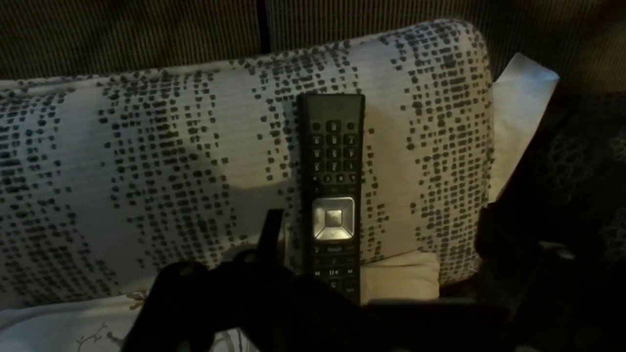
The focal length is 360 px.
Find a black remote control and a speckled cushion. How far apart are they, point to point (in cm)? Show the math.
Black remote control: at (331, 113), depth: about 26.4 cm
Speckled cushion: at (148, 154), depth: about 27.4 cm
Gap across the image: about 14.2 cm
Depth gap = 27.4 - 26.4 = 1.0 cm
Straight-line distance = sqrt(gap across the image^2 + depth gap^2) = sqrt(14.2^2 + 1.0^2) = 14.2 cm
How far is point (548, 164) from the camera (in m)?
0.437
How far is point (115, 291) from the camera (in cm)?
32.0
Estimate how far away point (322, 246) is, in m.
0.284
